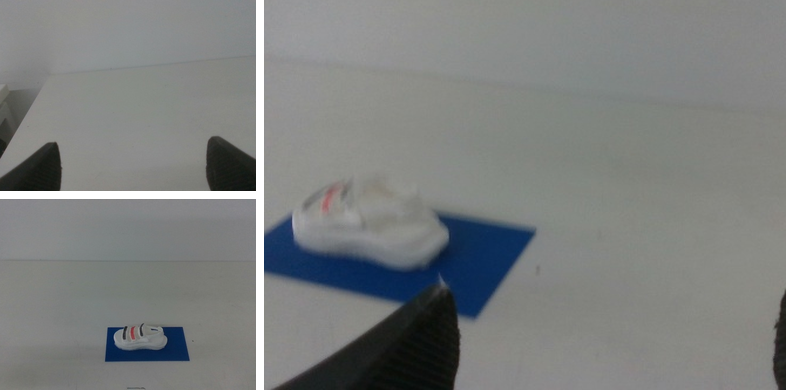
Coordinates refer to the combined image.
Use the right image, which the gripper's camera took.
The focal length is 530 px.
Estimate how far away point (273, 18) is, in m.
0.77
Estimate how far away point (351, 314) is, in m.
0.34
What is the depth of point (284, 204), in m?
0.45
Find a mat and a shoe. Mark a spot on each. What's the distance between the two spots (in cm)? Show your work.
Mat: pixel (492, 249), depth ≈ 39.4 cm
Shoe: pixel (369, 219), depth ≈ 37.1 cm
Offset in the image plane ≈ 8.4 cm
Depth offset = 39.4 − 37.1 = 2.3 cm
Distance = √(offset in the image plane² + depth offset²) = √(8.4² + 2.3²) = 8.7 cm
